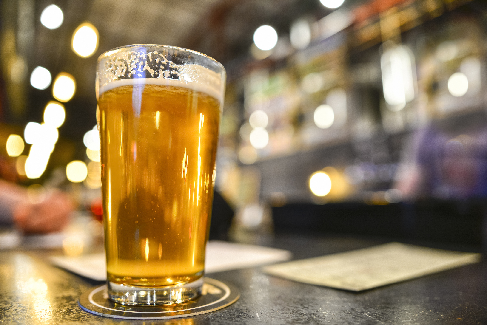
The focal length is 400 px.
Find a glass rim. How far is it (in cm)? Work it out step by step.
Location: (141, 45)
Edges: (103, 52), (224, 66)
Size in pixels = √((224 - 103)² + (66 - 52)²) = 122 px
Real size ≈ 8.4 cm
Depth = focal length · real size / size in pixels = 400 · 8.4 / 122 = 27.5 cm
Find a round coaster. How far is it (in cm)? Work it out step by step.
Location: (190, 308)
Edges: (82, 308), (238, 297)
Size in pixels = √((238 - 82)² + (308 - 297)²) = 156 px
Real size ≈ 9.6 cm
Depth = focal length · real size / size in pixels = 400 · 9.6 / 156 = 24.6 cm
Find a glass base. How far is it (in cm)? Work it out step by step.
Location: (154, 293)
Edges: (108, 295), (200, 292)
Size in pixels = √((200 - 108)² + (295 - 292)²) = 92 px
Real size ≈ 5.6 cm
Depth = focal length · real size / size in pixels = 400 · 5.6 / 92 = 24.3 cm
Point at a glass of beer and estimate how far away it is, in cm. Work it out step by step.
Location: (156, 169)
Edges: (154, 303), (160, 46)
Size in pixels = √((160 - 154)² + (303 - 46)²) = 257 px
Real size ≈ 16.8 cm
Depth = focal length · real size / size in pixels = 400 · 16.8 / 257 = 26.1 cm
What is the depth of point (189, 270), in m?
0.261
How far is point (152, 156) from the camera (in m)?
0.260
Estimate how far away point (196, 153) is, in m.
0.276
